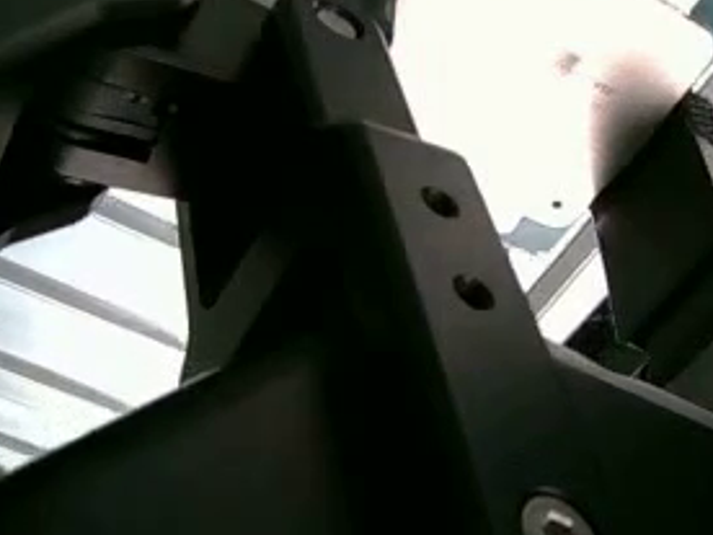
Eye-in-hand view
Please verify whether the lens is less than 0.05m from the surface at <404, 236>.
no

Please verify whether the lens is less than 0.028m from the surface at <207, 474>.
no

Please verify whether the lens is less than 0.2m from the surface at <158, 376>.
no

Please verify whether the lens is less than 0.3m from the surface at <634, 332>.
yes

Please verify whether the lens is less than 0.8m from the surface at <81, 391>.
yes

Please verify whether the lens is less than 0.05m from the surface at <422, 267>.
no

